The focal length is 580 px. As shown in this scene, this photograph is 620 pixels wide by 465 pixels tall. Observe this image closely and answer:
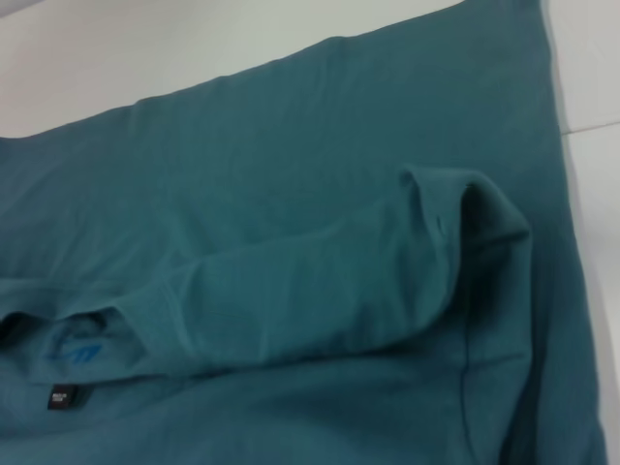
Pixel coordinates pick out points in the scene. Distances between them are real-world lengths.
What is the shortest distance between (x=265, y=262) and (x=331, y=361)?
73 millimetres

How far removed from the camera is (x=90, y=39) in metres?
0.735

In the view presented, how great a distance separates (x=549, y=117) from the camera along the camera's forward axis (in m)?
0.331

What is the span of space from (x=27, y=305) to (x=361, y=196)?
23.8cm

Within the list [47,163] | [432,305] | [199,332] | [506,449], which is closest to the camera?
[506,449]

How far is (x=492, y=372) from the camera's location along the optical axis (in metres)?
0.240

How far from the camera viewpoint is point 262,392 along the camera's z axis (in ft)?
0.895

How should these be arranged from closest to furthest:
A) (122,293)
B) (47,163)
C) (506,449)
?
(506,449) → (122,293) → (47,163)

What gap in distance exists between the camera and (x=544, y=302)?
25.5 centimetres

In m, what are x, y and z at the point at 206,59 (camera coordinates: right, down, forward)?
(-0.104, -0.168, 0.564)

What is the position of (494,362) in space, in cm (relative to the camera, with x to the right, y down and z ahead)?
(7.3, 5.2, 24.2)

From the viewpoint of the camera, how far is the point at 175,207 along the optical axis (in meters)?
0.413

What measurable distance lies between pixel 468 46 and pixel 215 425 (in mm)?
298

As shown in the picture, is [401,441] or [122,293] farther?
[122,293]

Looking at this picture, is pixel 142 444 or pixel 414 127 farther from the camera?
pixel 414 127

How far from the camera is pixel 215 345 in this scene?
306mm

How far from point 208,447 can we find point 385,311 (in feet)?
0.328

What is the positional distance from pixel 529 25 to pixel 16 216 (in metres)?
0.423

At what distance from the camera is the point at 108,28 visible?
737 millimetres

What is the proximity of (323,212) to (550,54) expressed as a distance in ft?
0.570

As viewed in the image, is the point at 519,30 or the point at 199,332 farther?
the point at 519,30

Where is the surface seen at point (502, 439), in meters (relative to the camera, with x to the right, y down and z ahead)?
(0.070, 0.076, 0.221)

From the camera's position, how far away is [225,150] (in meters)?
0.439
